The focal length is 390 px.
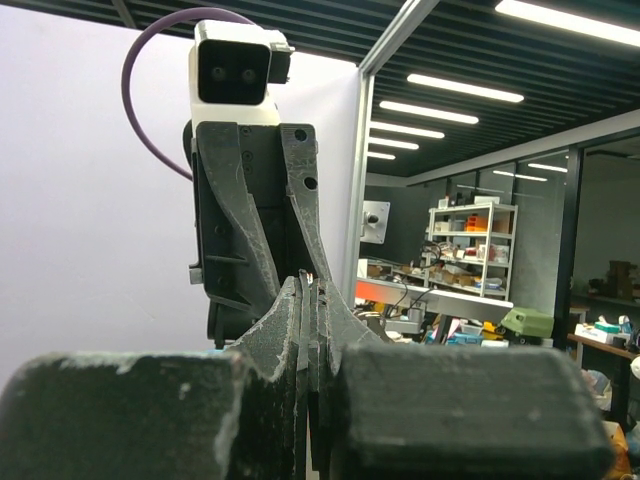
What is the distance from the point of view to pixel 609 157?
432.1 cm

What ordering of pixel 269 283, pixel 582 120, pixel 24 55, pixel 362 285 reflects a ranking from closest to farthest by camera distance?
pixel 269 283 → pixel 24 55 → pixel 362 285 → pixel 582 120

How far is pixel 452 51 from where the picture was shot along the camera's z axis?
3188mm

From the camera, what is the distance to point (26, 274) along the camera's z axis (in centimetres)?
77.2

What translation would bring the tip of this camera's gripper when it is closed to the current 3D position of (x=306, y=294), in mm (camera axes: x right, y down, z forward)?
(-1, -1, -23)

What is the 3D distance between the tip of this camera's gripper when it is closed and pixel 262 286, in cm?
3.5

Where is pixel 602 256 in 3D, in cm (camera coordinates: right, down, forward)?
(311.8, 16.0, 429.5)

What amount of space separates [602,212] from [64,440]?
533.1 cm

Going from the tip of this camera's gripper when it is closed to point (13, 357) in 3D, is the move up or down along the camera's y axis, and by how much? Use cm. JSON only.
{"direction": "down", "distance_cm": 21.2}

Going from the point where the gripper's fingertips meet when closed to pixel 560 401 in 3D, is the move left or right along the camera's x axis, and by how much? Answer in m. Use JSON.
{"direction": "right", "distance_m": 0.023}

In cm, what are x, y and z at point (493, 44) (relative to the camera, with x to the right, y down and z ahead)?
(134.8, -154.2, 303.1)

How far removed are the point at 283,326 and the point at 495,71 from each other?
398.1 cm

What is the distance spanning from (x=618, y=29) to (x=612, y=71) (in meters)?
0.871

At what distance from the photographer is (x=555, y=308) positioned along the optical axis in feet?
14.038

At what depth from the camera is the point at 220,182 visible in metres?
0.205

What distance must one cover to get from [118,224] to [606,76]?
13.048ft

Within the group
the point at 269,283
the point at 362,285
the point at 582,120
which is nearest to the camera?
the point at 269,283

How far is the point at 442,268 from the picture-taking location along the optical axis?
19.168ft

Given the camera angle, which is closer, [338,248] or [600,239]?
[338,248]

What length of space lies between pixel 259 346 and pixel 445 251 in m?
6.061

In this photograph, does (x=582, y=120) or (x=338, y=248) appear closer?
(x=338, y=248)

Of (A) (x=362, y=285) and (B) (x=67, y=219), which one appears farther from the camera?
(A) (x=362, y=285)

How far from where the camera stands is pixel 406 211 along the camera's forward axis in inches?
40.87

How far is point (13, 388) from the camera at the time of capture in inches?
1.28

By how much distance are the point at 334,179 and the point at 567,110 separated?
4.120 meters

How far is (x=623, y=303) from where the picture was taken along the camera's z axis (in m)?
4.234

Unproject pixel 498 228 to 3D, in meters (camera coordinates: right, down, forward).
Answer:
(2.321, -0.177, 5.105)
